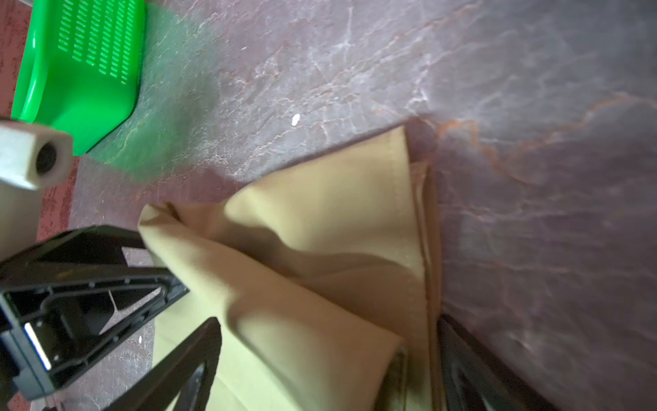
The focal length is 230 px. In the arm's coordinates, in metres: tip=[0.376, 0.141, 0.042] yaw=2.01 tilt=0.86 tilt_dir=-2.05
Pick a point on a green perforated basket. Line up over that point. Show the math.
Green perforated basket: pixel (78, 76)
Where the gripper would land: (356, 313)
Error right in the picture ≈ -0.337 m
Error up in the picture ≈ 0.228 m
Picture right, in the arm's axes = (cos(yaw), sin(yaw)) = (cos(2.01), sin(2.01)) = (-0.425, 0.905)
Picture up, in the arm's axes = (-sin(yaw), cos(yaw)) = (-0.905, -0.425)
Move = error right × picture right + error up × picture up = -0.337 × (-0.425, 0.905) + 0.228 × (-0.905, -0.425) = (-0.063, -0.402) m
Target = tip + move = (0.376, 0.141) + (-0.063, -0.402) = (0.313, -0.261) m
Distance to move = √((-0.063)² + (-0.402)²) = 0.407 m
Already lined up (within 0.02 m)? 0.407 ≥ 0.02, so no
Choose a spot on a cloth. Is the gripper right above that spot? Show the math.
Cloth: pixel (309, 260)
Where the gripper would land: (356, 313)
Error right in the picture ≈ -0.020 m
Error up in the picture ≈ 0.025 m
Picture right, in the arm's axes = (cos(yaw), sin(yaw)) = (cos(2.01), sin(2.01)) = (-0.425, 0.905)
Picture up, in the arm's axes = (-sin(yaw), cos(yaw)) = (-0.905, -0.425)
Move = error right × picture right + error up × picture up = -0.020 × (-0.425, 0.905) + 0.025 × (-0.905, -0.425) = (-0.014, -0.029) m
Target = tip + move = (0.376, 0.141) + (-0.014, -0.029) = (0.362, 0.112) m
Distance to move = √((-0.014)² + (-0.029)²) = 0.032 m
Lined up (within 0.02 m)? 0.032 ≥ 0.02, so no
